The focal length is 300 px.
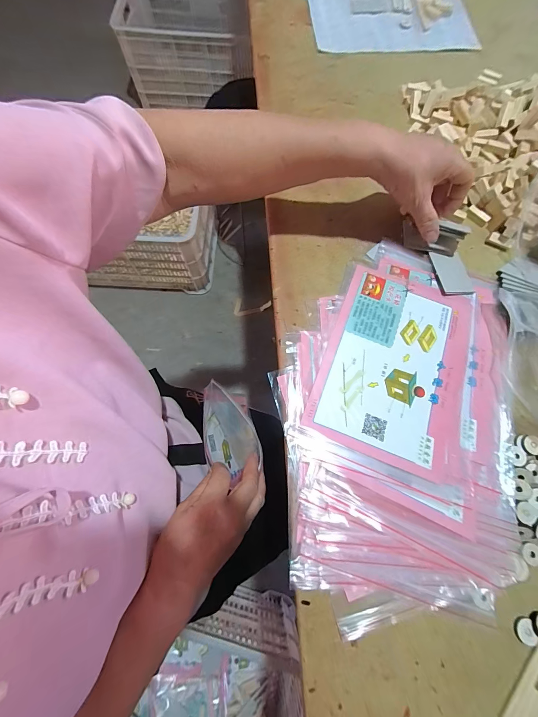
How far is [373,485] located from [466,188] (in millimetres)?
346

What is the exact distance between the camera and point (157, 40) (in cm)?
127.0

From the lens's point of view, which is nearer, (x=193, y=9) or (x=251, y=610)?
(x=251, y=610)

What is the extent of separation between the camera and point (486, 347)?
0.337m

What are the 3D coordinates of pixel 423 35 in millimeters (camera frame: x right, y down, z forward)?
(271, -567, 520)

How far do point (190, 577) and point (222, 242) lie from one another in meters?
1.212

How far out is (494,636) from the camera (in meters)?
0.259

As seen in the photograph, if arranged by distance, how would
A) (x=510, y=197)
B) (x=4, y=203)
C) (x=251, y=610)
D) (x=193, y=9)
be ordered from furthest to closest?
(x=193, y=9) > (x=251, y=610) > (x=510, y=197) > (x=4, y=203)

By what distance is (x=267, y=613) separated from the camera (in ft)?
2.546

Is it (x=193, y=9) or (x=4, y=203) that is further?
(x=193, y=9)

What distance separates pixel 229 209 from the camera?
1.332m

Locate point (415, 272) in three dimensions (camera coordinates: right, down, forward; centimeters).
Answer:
(18.3, -10.8, 37.0)

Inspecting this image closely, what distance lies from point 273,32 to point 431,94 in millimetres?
299

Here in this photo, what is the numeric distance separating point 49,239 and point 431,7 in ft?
2.554

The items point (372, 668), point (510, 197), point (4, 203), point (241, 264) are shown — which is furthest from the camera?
point (241, 264)

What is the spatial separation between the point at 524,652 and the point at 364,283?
37.4 cm

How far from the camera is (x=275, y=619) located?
0.754m

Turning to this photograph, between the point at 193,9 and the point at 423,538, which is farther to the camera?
the point at 193,9

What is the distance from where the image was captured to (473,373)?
32.7 centimetres

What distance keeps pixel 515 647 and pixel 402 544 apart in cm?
13.1

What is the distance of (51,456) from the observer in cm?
22.1

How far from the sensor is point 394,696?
0.243m

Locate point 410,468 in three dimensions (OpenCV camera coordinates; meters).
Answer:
(0.135, 0.105, 0.283)
